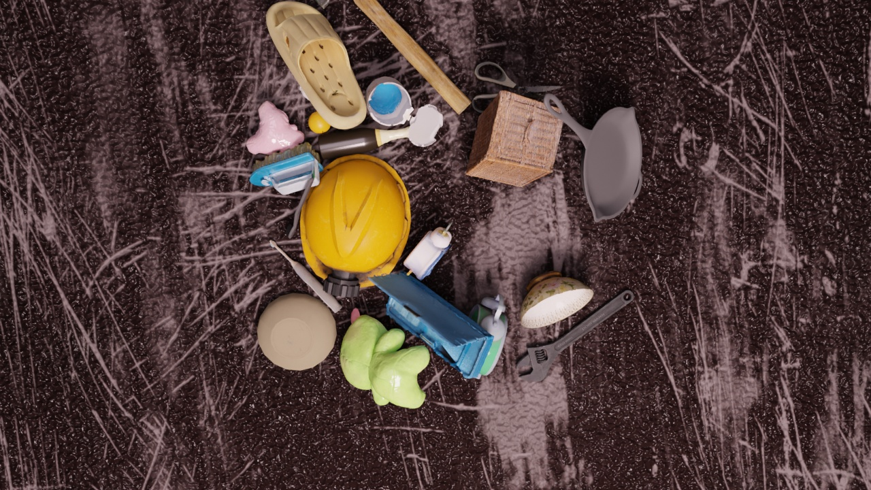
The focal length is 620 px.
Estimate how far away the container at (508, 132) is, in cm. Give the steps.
Opposite edges: (524, 96), (504, 183)
Real span ~ 15.4 cm
Apparent span = sqrt((524 - 504)**2 + (183 - 96)**2) = 89 px
Distance from the camera = focal length * real span / apparent span = 620 * 15.4 / 89 = 107.3 cm
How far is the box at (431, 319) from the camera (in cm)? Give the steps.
Opposite edges: (370, 278), (482, 367)
Real span ~ 25.1 cm
Apparent span = sqrt((482 - 370)**2 + (367 - 278)**2) = 143 px
Distance from the camera = focal length * real span / apparent span = 620 * 25.1 / 143 = 108.8 cm
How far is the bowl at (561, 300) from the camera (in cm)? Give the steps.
Opposite edges: (520, 320), (592, 290)
Real span ~ 14.7 cm
Apparent span = sqrt((592 - 520)**2 + (320 - 290)**2) = 78 px
Distance from the camera = focal length * real span / apparent span = 620 * 14.7 / 78 = 116.8 cm
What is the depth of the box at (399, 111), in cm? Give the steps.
Opposite edges: (369, 113), (442, 114)
Real span ~ 12.7 cm
Apparent span = sqrt((442 - 369)**2 + (114 - 113)**2) = 73 px
Distance from the camera = focal length * real span / apparent span = 620 * 12.7 / 73 = 107.9 cm
